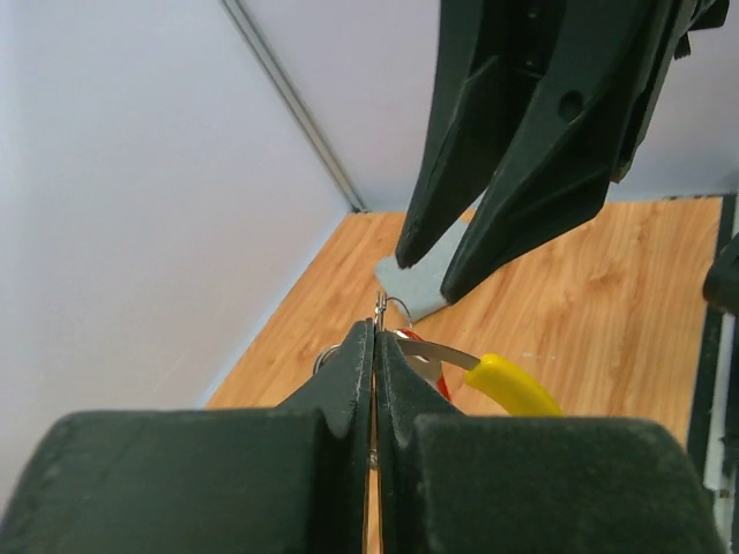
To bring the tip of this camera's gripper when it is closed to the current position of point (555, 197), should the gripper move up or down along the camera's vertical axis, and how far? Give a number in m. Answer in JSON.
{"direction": "up", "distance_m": 0.050}

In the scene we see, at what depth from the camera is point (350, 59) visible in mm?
796

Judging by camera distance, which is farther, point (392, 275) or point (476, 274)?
point (392, 275)

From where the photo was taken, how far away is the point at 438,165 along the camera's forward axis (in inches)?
6.85

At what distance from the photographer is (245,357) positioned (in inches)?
33.66

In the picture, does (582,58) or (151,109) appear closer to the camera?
(582,58)

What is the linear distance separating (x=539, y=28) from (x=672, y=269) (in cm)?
51.6

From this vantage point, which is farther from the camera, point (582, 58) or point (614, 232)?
point (614, 232)

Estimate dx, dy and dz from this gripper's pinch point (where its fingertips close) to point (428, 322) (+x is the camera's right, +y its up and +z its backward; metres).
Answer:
(0.081, -0.045, -0.544)

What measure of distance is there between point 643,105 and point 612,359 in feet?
1.39

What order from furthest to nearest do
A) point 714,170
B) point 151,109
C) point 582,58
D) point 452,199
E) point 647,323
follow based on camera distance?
1. point 151,109
2. point 714,170
3. point 647,323
4. point 452,199
5. point 582,58

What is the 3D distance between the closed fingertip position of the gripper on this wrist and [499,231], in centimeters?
6.1

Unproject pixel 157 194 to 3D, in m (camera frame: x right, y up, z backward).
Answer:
(-0.361, 0.143, -0.739)

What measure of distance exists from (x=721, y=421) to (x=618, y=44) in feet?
1.47

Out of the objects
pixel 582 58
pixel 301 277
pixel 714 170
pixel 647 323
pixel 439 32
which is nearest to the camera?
pixel 582 58

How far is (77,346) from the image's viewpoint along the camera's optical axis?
666 millimetres

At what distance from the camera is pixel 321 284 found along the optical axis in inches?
35.55

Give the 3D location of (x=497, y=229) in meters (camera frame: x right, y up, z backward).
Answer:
(0.044, 0.019, -0.163)

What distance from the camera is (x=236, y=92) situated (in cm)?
83.7

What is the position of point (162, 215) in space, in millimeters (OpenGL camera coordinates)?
(-358, 110, -748)

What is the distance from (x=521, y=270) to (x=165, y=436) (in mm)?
687

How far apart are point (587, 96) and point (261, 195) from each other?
82.0 centimetres

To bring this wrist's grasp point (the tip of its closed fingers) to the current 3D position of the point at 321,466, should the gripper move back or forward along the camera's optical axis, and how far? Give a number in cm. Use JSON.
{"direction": "back", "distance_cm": 10.8}

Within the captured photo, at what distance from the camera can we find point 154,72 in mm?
721

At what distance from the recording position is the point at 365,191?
1044mm

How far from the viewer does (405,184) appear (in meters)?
0.96

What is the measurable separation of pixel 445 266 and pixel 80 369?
58.1 cm
